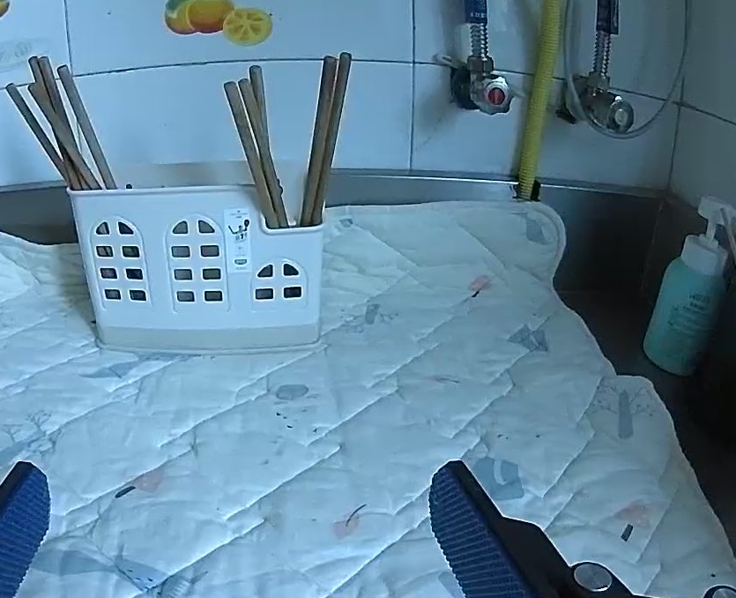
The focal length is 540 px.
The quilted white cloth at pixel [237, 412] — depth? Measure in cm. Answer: 36.7
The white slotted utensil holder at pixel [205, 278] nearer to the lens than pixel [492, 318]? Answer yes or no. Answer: yes
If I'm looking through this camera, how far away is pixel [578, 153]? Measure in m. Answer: 0.548
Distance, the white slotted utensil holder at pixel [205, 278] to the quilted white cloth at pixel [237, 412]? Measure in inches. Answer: 4.2
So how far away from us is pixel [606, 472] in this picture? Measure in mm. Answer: 332
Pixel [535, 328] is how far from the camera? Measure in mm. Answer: 499
